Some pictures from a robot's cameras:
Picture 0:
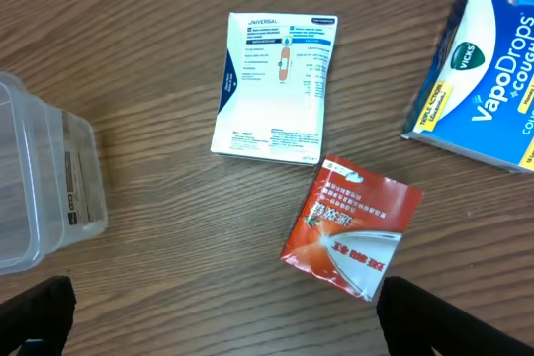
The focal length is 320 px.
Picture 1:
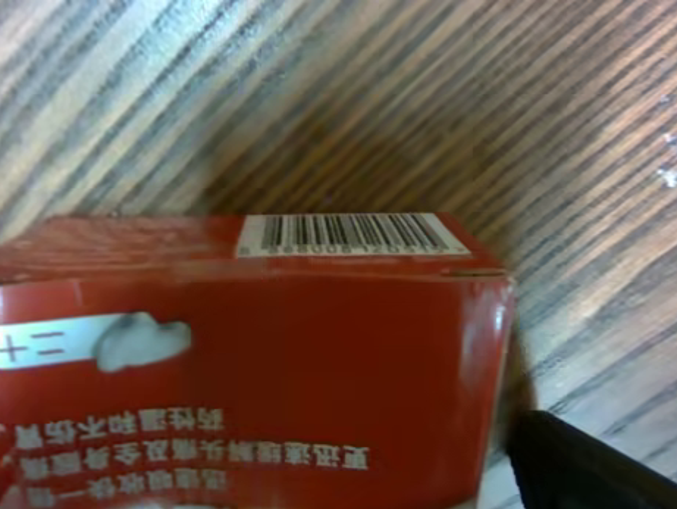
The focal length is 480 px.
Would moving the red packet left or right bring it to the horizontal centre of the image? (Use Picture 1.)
right
